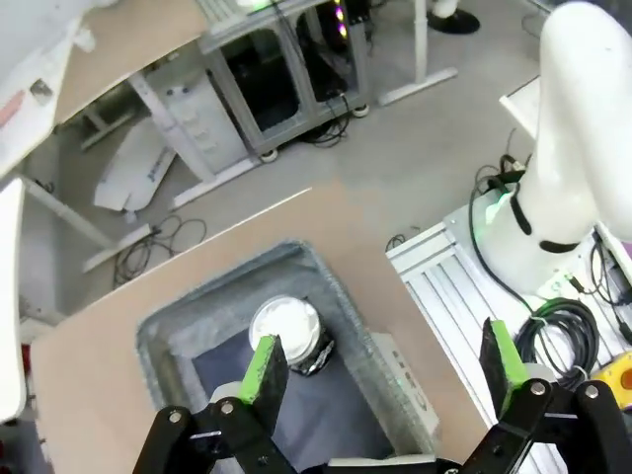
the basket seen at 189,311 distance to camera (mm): 377
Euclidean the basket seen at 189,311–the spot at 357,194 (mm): 1159
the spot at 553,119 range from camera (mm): 278
